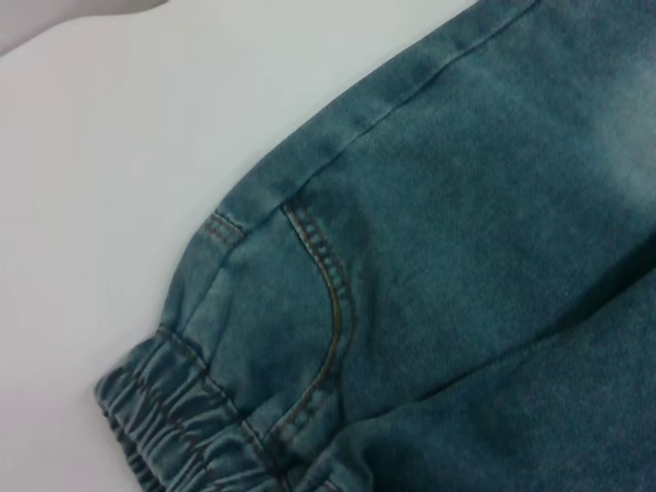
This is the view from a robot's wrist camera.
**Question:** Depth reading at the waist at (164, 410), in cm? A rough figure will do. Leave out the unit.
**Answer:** 27

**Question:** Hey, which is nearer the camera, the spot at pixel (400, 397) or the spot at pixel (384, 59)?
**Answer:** spot at pixel (400, 397)

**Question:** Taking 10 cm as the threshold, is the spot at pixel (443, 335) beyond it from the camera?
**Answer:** Yes

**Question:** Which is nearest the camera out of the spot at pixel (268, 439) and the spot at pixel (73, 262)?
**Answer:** spot at pixel (268, 439)

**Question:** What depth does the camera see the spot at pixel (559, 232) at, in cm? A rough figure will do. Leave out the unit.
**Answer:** 28

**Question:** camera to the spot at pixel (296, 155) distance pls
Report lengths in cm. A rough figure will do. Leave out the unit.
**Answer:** 30

